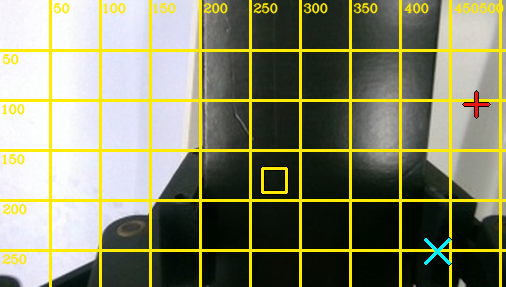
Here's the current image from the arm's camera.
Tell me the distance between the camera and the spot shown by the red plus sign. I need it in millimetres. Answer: 201
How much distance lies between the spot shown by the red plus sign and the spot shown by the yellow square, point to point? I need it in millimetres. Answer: 185
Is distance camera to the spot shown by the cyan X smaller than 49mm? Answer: No.
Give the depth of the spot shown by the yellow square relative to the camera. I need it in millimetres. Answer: 78
